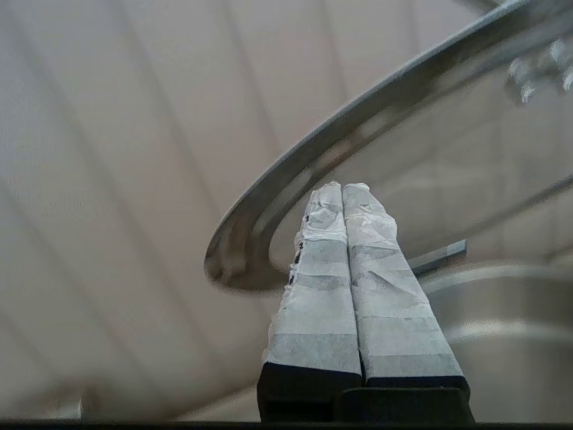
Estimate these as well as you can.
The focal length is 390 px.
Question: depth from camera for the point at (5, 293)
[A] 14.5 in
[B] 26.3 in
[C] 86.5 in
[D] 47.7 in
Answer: [A] 14.5 in

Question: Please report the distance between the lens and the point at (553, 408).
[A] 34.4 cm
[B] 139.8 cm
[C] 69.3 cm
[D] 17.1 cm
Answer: [A] 34.4 cm

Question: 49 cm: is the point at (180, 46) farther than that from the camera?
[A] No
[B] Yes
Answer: [A] No

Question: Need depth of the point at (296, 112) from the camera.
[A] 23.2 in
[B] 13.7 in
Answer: [B] 13.7 in

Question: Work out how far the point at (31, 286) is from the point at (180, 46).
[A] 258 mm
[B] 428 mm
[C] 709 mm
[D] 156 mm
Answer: [A] 258 mm

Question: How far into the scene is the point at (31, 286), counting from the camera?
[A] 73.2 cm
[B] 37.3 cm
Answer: [B] 37.3 cm

